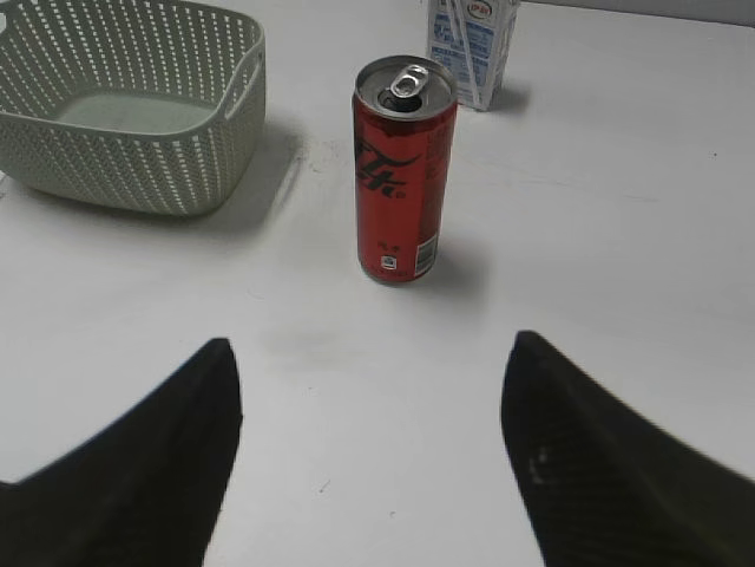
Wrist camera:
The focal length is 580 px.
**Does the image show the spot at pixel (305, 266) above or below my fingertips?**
above

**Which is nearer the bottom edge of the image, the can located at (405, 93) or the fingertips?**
the fingertips

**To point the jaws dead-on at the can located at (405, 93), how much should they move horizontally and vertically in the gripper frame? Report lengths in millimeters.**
19 to the right; 30 up

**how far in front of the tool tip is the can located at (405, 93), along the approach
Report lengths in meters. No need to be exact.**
0.20

